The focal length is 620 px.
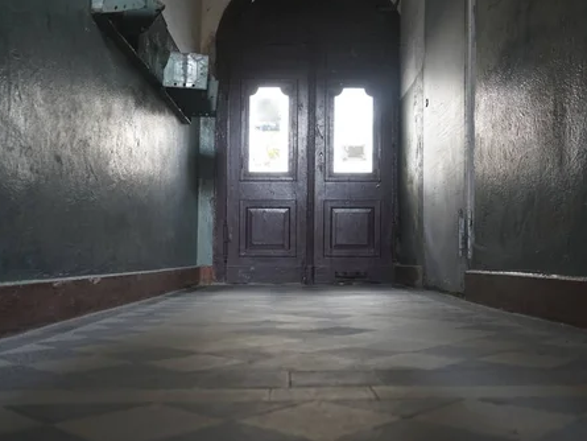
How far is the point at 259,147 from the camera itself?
6.66 meters

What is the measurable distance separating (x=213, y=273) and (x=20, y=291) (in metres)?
4.24

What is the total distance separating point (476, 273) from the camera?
3.59m

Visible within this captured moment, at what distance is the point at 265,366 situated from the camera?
161cm

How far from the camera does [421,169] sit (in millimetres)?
5391

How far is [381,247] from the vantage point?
6.57 m

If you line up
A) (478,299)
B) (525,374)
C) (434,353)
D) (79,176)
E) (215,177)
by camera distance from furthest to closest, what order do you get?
(215,177) → (478,299) → (79,176) → (434,353) → (525,374)

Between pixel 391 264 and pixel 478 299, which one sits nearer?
pixel 478 299

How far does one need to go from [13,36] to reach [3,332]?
1010 millimetres

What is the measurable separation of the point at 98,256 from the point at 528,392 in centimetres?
234

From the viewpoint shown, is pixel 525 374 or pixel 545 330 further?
pixel 545 330

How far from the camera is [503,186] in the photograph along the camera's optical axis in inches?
128

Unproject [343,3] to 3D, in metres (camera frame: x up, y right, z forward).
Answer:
(2.38, 0.55, 6.76)

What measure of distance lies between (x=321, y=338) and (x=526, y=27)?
188 centimetres

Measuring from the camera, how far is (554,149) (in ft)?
8.55

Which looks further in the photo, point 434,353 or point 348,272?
point 348,272

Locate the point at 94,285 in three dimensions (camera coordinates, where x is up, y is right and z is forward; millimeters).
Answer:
(-312, -951, 3010)

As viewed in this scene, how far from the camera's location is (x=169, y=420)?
1106mm

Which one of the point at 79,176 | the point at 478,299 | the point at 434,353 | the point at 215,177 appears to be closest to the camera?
the point at 434,353

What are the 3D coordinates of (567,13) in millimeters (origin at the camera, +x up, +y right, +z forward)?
(856, 1138, 2517)

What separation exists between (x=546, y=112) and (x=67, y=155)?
209 cm

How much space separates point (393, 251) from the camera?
21.5ft

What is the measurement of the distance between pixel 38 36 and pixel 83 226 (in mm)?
894
